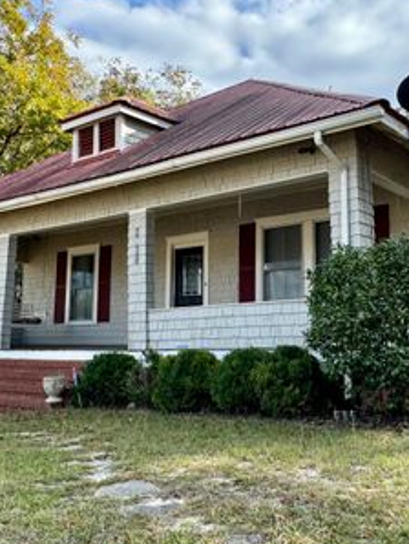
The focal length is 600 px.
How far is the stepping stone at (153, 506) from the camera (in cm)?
327.8
